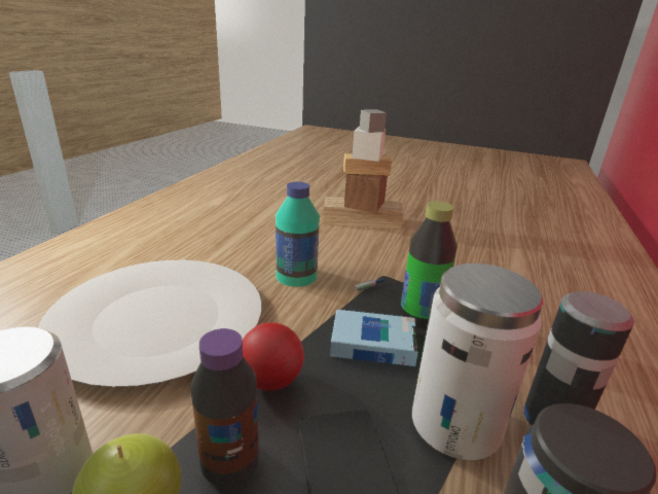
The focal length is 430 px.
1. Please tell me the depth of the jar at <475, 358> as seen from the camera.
about 13 in
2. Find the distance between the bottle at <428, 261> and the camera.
about 20 in
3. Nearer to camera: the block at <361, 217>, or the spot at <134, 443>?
the spot at <134, 443>
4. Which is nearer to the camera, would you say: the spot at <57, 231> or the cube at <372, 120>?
the cube at <372, 120>
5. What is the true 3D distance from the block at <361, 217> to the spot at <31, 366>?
about 23 in
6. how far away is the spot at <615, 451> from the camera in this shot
about 11 in
